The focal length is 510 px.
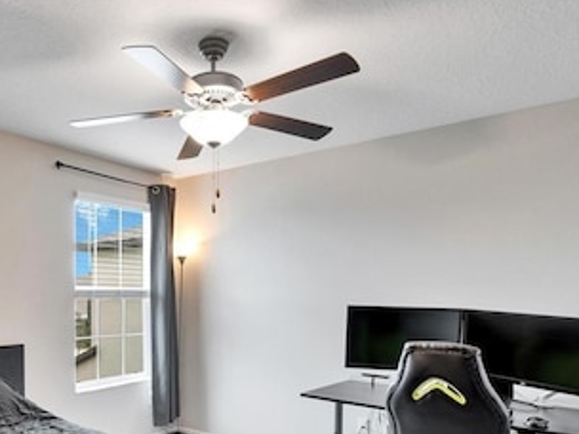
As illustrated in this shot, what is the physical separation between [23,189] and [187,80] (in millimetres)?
2088

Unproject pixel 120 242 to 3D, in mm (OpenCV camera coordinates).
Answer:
(-1523, 231, 4432)

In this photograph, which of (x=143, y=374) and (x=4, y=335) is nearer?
(x=4, y=335)

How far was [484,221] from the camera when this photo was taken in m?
3.72

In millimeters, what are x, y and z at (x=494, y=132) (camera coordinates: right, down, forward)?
(1256, -506, 3752)

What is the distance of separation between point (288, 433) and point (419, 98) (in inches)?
106

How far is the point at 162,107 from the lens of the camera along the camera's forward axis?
319cm

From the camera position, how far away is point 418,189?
395 cm

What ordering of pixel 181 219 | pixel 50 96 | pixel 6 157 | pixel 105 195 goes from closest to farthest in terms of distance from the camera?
pixel 50 96
pixel 6 157
pixel 105 195
pixel 181 219

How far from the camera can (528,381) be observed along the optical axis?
9.99 feet

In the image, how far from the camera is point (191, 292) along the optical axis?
4809 millimetres

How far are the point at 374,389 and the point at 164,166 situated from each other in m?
2.54

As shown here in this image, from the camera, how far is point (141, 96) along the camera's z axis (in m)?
2.98

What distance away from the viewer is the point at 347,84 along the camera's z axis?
3081 mm

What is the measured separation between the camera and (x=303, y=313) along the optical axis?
167 inches

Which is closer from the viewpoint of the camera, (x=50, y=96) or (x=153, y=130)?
(x=50, y=96)

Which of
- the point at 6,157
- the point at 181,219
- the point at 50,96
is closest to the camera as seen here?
the point at 50,96

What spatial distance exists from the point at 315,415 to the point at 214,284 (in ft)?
4.80

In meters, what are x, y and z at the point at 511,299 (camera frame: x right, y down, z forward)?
(1.36, 0.56, 3.58)

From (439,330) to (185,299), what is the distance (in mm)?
2375

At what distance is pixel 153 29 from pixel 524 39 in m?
1.68

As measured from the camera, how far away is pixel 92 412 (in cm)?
382
